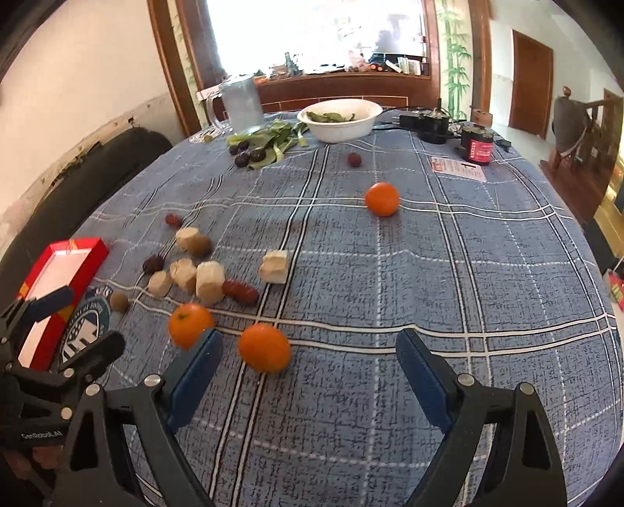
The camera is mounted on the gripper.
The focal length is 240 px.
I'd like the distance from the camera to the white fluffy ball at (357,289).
Not in the image.

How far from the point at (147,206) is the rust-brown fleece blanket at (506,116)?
Not in view.

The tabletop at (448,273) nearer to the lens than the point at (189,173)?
Yes.

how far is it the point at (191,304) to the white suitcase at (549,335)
No white suitcase visible.

